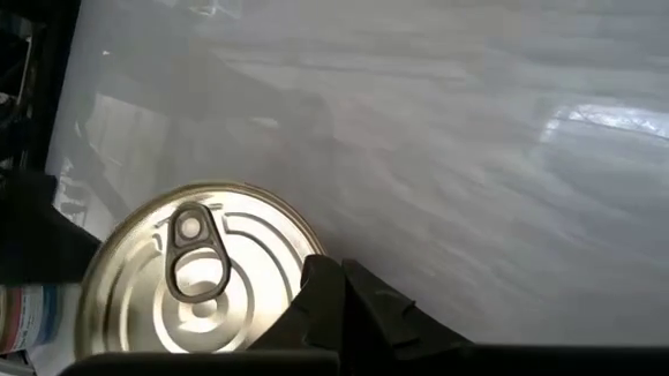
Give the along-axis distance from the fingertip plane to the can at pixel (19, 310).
6.6 in
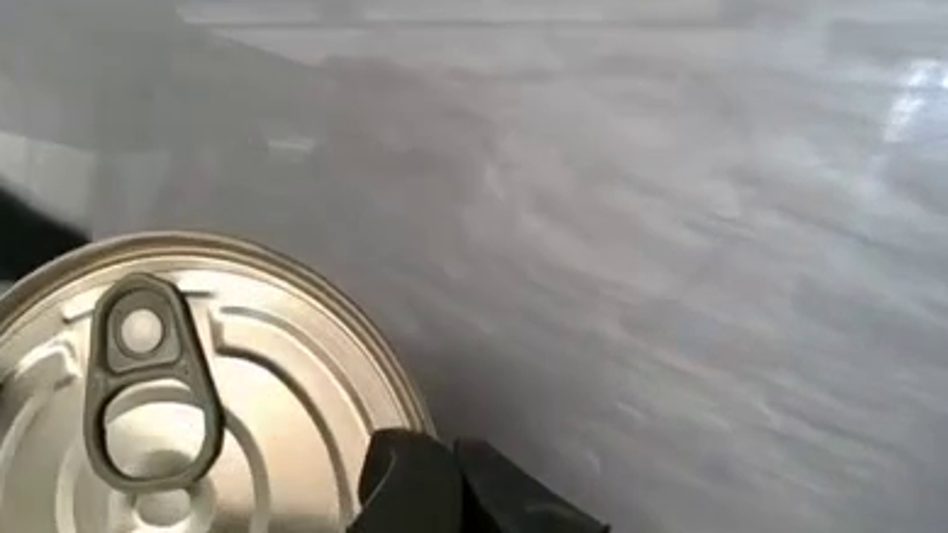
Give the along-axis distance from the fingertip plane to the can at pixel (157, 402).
0.6 in
